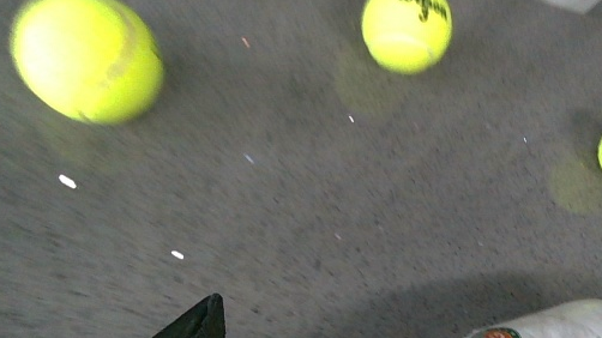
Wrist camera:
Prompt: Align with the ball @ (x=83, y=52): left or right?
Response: Left

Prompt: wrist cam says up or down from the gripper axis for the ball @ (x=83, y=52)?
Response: Up

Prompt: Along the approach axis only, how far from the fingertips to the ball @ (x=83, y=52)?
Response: About 17.1 cm

